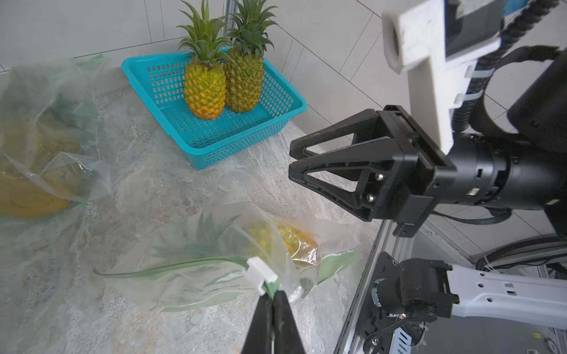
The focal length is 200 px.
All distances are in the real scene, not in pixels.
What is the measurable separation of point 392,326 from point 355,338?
7.6 cm

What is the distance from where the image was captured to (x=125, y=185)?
374 millimetres

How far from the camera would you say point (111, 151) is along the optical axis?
1.302 feet

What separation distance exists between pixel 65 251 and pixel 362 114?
1.457 feet

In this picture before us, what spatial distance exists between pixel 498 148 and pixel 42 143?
1.575 ft

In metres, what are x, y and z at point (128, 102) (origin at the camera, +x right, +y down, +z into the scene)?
(-0.343, -0.181, 0.463)

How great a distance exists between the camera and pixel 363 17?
1.476ft

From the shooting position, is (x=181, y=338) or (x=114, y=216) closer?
(x=181, y=338)

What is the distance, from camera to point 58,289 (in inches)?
10.95

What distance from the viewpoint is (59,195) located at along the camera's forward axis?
266mm

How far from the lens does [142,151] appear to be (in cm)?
41.8

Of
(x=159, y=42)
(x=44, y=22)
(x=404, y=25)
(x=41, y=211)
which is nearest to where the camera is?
(x=404, y=25)

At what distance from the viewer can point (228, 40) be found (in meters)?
0.39

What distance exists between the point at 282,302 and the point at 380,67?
567 mm

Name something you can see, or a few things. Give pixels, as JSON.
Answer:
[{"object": "white slider", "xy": [260, 271]}, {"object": "green zip strip", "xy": [196, 262]}]

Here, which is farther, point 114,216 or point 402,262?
point 402,262

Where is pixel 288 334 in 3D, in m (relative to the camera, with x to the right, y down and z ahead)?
(0.004, 0.047, 0.066)

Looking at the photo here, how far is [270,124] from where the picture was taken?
0.44 meters
